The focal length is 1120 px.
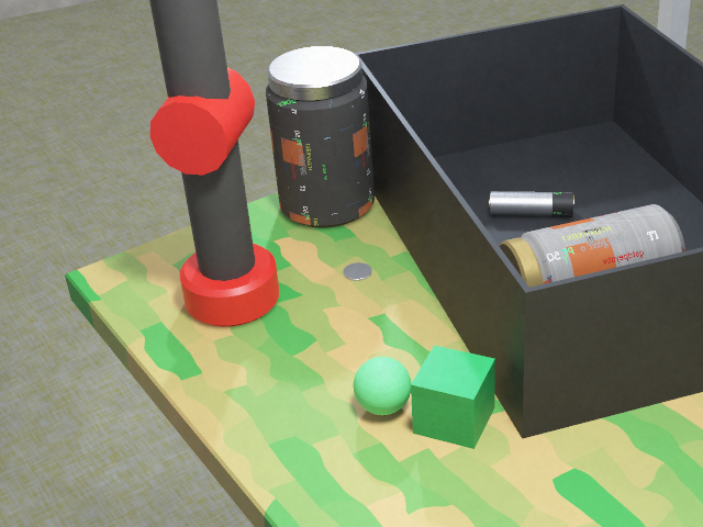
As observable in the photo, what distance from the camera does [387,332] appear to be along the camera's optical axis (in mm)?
844

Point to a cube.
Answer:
(453,396)

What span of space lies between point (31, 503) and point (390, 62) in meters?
1.239

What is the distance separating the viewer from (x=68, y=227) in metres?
2.643

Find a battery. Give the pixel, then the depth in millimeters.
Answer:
(531, 203), 944 millimeters

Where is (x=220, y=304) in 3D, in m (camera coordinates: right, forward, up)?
(-0.099, 0.847, -0.031)

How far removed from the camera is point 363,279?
0.902 meters

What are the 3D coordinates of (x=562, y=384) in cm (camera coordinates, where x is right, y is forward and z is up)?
(13.7, 72.4, -7.9)

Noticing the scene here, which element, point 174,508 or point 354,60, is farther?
point 174,508

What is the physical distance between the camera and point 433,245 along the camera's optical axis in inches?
33.55

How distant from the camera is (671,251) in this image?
820 millimetres

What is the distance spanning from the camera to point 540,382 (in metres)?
0.717

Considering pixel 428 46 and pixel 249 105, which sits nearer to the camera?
pixel 249 105

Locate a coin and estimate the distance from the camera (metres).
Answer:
(357, 271), 0.909 metres

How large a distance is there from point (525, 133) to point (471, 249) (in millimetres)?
340

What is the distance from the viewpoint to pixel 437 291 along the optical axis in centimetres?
86.8

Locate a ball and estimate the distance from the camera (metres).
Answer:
(382,385), 0.744 metres

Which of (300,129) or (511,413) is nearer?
(511,413)

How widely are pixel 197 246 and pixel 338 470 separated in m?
0.219

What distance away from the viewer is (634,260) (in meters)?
0.814

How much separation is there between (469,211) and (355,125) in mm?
203
